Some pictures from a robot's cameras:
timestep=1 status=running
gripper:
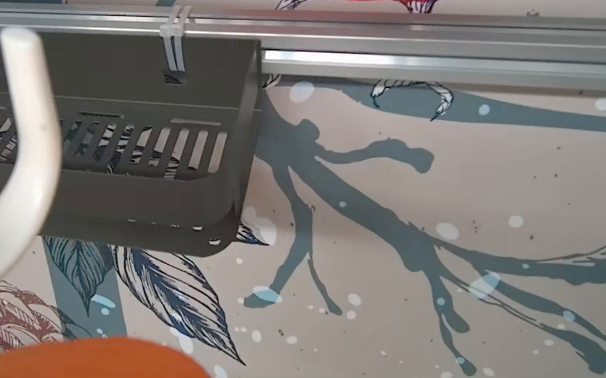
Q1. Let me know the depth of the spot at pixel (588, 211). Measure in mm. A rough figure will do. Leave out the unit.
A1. 429

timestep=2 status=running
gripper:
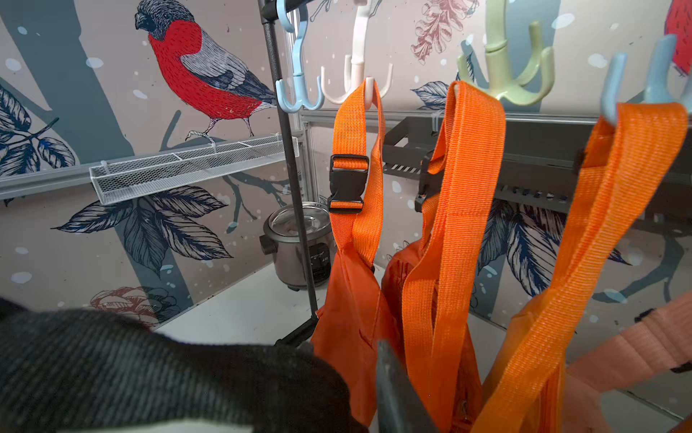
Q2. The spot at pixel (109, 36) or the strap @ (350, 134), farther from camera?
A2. spot at pixel (109, 36)

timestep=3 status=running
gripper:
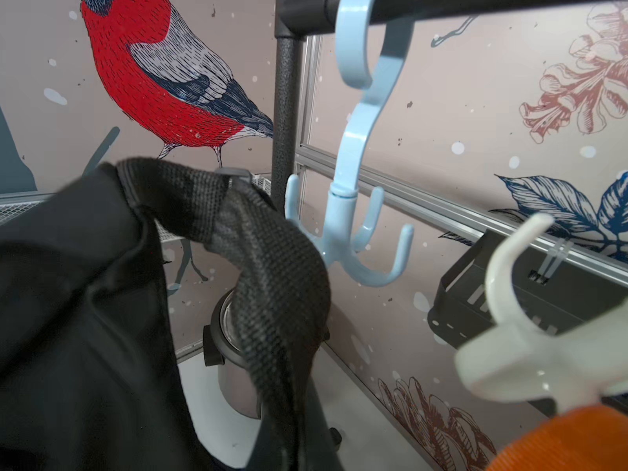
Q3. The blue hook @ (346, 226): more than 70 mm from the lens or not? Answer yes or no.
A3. Yes.

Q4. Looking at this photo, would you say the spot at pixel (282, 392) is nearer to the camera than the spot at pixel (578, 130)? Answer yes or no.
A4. Yes.

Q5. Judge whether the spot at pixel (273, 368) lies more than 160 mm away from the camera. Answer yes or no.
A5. No.

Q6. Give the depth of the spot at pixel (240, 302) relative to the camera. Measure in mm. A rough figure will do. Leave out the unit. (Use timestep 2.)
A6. 656

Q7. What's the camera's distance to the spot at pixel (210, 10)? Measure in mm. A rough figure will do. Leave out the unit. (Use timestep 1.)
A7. 371

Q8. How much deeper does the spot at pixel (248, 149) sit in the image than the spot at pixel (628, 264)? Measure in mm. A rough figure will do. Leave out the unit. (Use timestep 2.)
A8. 264

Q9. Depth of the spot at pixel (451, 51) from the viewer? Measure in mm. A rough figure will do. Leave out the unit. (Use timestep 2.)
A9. 487

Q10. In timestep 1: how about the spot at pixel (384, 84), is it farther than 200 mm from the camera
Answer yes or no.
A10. Yes.

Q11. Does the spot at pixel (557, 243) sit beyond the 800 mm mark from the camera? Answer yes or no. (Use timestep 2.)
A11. No.

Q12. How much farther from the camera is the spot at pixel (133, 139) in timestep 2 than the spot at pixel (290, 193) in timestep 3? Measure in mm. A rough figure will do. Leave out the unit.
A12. 368

